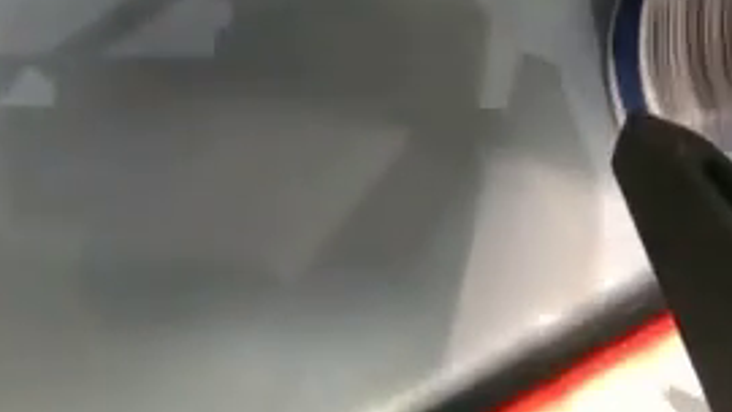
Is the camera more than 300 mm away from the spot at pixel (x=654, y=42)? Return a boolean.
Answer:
False
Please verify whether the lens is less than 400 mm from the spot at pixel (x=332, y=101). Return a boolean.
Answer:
True
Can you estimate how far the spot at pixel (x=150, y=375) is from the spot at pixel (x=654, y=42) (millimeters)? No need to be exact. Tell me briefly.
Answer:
It's about 107 mm.
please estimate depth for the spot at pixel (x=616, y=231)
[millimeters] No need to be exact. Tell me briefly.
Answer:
Close to 177 mm.
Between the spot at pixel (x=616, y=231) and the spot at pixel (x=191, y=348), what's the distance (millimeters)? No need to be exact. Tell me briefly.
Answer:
It's about 82 mm.
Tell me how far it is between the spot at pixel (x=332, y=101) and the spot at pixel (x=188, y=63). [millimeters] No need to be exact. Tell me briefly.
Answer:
Just about 28 mm.
